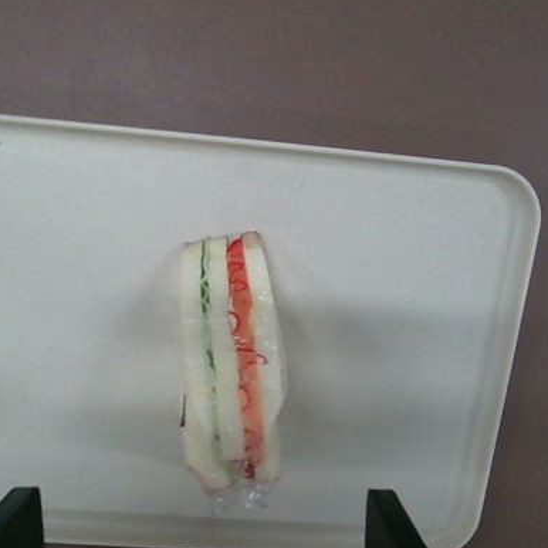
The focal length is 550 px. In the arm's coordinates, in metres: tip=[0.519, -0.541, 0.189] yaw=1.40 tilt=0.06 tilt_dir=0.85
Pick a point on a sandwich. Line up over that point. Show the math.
Sandwich: pixel (232, 369)
Going straight down, the gripper lands at: (211, 378)
Error right in the picture ~ 0.011 m
Error up in the picture ~ 0.004 m
Picture right, in the arm's axes = (cos(yaw), sin(yaw)) = (cos(1.40), sin(1.40)) = (0.170, 0.985)
Picture up, in the arm's axes = (-sin(yaw), cos(yaw)) = (-0.985, 0.170)
Move = error right * picture right + error up * picture up = 0.011 * (0.170, 0.985) + 0.004 * (-0.985, 0.170) = (-0.002, 0.012) m
New position = tip + move = (0.519, -0.541) + (-0.002, 0.012) = (0.517, -0.529) m
Length of the move = sqrt((-0.002)**2 + 0.012**2) = 0.012 m
Lined up to begin with (within 0.02 m)? 0.012 < 0.02, so yes
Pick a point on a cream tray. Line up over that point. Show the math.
Cream tray: pixel (34, 327)
Going straight down, the gripper lands at: (211, 378)
Error right in the picture ~ -0.110 m
Error up in the picture ~ 0.013 m
Picture right, in the arm's axes = (cos(yaw), sin(yaw)) = (cos(1.40), sin(1.40)) = (0.170, 0.985)
Picture up, in the arm's axes = (-sin(yaw), cos(yaw)) = (-0.985, 0.170)
Move = error right * picture right + error up * picture up = -0.110 * (0.170, 0.985) + 0.013 * (-0.985, 0.170) = (-0.032, -0.106) m
New position = tip + move = (0.519, -0.541) + (-0.032, -0.106) = (0.487, -0.647) m
Length of the move = sqrt((-0.032)**2 + (-0.106)**2) = 0.111 m
Lined up to begin with (within 0.02 m)? 0.111 >= 0.02, so no
